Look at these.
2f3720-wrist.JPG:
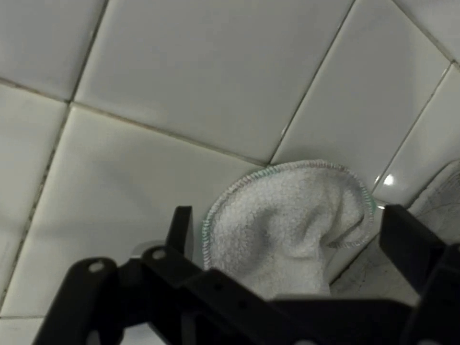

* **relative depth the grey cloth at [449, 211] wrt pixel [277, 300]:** 235 millimetres
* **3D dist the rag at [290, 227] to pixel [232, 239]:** 34 millimetres
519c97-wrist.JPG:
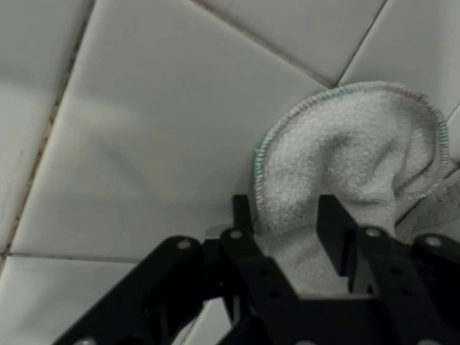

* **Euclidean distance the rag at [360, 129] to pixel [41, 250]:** 146 millimetres
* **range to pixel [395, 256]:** 106 millimetres
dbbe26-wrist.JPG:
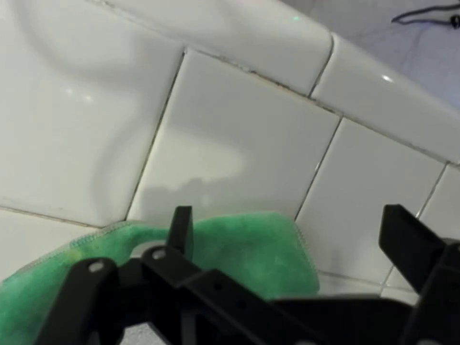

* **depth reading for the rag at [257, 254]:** 223 millimetres
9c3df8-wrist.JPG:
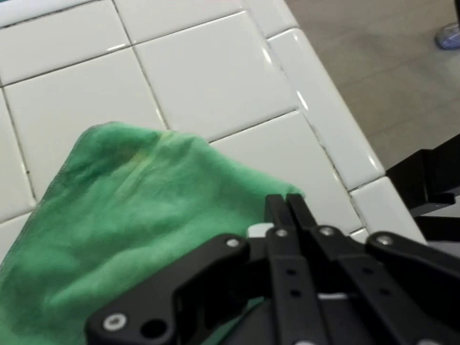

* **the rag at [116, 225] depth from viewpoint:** 226 millimetres
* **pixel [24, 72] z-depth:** 301 millimetres
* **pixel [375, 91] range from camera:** 1293 millimetres
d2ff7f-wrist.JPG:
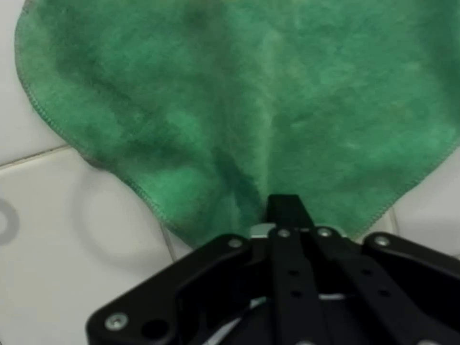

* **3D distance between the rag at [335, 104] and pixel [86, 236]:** 143 millimetres
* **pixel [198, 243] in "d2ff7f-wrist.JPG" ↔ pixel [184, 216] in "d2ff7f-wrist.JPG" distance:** 16 millimetres
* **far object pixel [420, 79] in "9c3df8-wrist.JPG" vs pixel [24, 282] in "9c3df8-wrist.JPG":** Pixel [420, 79] in "9c3df8-wrist.JPG"
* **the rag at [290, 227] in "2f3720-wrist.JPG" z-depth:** 199 millimetres
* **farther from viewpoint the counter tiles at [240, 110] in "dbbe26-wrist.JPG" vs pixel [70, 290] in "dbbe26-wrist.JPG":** The counter tiles at [240, 110] in "dbbe26-wrist.JPG"
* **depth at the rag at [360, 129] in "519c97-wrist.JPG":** 162 millimetres
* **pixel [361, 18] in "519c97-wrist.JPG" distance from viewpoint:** 158 millimetres
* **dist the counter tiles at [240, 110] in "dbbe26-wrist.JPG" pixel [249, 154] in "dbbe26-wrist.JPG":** 28 millimetres
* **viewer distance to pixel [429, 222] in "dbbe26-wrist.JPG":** 292 millimetres
